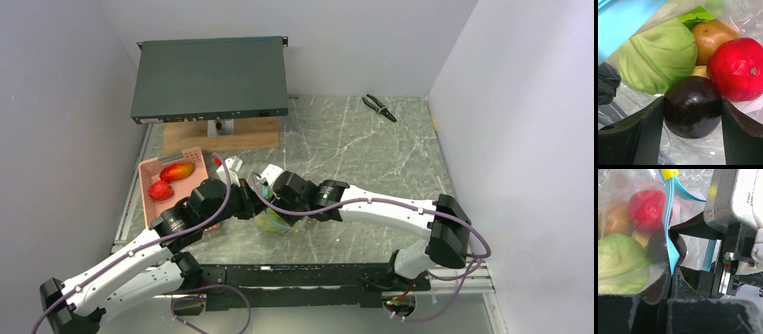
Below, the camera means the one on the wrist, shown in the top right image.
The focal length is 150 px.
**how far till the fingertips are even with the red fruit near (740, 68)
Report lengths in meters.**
0.018

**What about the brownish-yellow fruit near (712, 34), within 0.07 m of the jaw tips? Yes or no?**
No

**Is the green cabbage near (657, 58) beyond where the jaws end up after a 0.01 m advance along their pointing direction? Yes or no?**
Yes

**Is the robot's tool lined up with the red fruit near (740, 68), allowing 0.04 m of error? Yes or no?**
No

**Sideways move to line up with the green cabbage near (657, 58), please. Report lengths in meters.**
0.035 to the left

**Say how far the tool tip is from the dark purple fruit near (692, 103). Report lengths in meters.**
0.020

